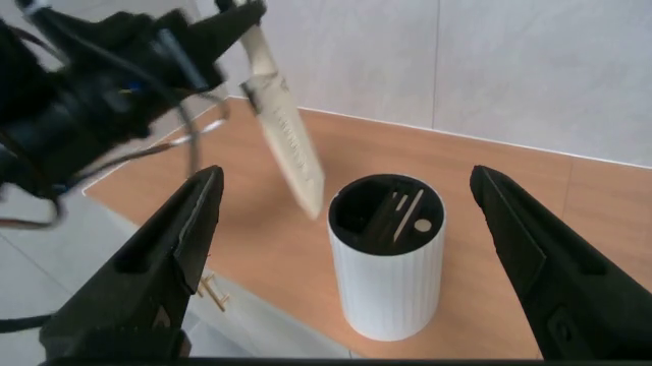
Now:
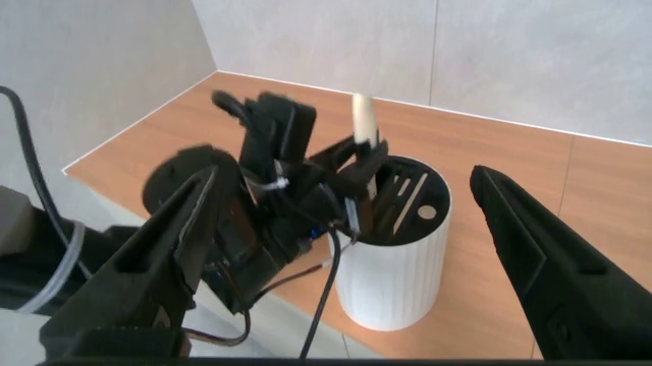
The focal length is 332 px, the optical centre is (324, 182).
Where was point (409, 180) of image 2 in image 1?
[406, 196]
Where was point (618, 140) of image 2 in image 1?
[617, 162]
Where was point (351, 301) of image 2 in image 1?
[352, 309]
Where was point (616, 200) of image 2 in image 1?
[616, 219]
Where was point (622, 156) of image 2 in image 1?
[622, 176]
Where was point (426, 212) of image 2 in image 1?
[422, 225]
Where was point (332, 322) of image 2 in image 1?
[335, 335]
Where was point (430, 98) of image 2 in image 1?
[433, 120]
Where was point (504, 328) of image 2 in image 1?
[504, 343]
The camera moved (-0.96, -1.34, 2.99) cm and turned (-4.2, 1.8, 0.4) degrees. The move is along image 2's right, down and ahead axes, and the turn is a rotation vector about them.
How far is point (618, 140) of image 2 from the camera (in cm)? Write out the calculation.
Same point in image 1: (617, 162)
Lens distortion: small
Corrected for the turn = (617, 162) rotated by (4.2, -1.8, -0.4) degrees = (601, 136)
Shift in x = 601 − 618 = -17 px
Pixels from centre = 601 − 324 = 277 px
Depth = (focal length × move right − pixels from centre × move ahead) ÷ shift = (332 × (-0.96) − 277 × 2.99) ÷ (-17) = (-318.72 − 828.23) ÷ (-17) = -1146.95 ÷ (-17) = 67.5 cm
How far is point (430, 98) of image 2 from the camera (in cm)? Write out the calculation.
Same point in image 1: (433, 120)
Lens distortion: small
Corrected for the turn = (433, 120) rotated by (4.2, -1.8, -0.4) degrees = (423, 94)
Shift in x = 423 − 430 = -7 px, too small to triangulate
Estimated depth ≈ 82.1 cm
